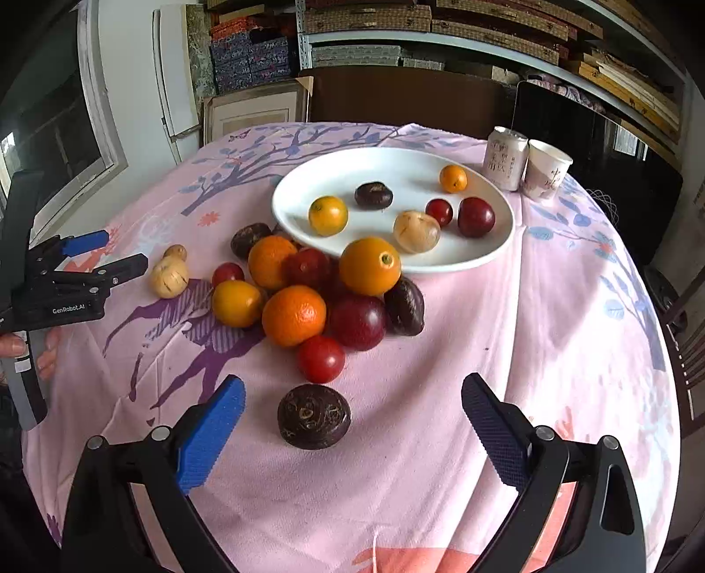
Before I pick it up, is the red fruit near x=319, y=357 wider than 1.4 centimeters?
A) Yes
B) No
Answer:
A) Yes
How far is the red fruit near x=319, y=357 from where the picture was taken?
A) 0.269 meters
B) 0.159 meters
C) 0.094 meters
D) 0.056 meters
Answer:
B) 0.159 meters
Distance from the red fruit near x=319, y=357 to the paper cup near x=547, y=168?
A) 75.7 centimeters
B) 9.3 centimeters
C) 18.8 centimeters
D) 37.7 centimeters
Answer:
D) 37.7 centimeters
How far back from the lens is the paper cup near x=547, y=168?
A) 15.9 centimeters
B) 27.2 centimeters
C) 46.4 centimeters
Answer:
B) 27.2 centimeters
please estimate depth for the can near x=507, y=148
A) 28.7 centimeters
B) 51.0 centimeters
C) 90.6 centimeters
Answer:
A) 28.7 centimeters
